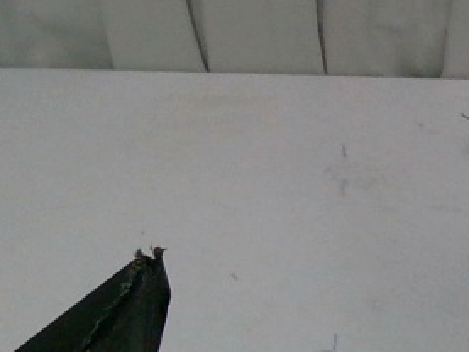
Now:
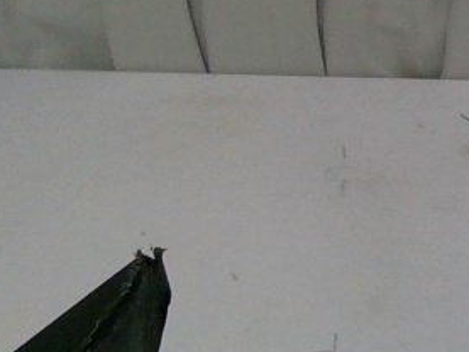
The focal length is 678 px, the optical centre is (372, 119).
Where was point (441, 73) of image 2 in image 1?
[441, 72]
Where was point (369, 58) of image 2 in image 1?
[369, 57]
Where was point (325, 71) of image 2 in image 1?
[325, 70]
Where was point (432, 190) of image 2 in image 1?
[432, 189]
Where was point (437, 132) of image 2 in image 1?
[437, 132]
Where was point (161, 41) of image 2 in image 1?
[161, 40]
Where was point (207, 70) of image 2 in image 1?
[206, 69]
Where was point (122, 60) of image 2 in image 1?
[121, 58]
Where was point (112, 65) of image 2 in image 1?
[111, 63]
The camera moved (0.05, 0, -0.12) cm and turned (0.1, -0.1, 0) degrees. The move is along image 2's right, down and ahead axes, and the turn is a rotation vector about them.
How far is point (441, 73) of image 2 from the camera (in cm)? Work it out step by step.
In image 1: (441, 72)
Lens distortion: small
With the camera's turn undone = (441, 72) rotated by (-0.1, 0.1, 0) degrees = (442, 73)
Shift in x = 442 - 441 = 1 px, too small to triangulate
Estimated depth ≈ 70.2 cm
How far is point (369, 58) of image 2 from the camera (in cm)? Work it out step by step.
In image 1: (369, 57)
Lens distortion: small
With the camera's turn undone = (369, 57) rotated by (-0.1, 0.1, 0) degrees = (370, 58)
Shift in x = 370 - 369 = 1 px, too small to triangulate
Estimated depth ≈ 69.1 cm
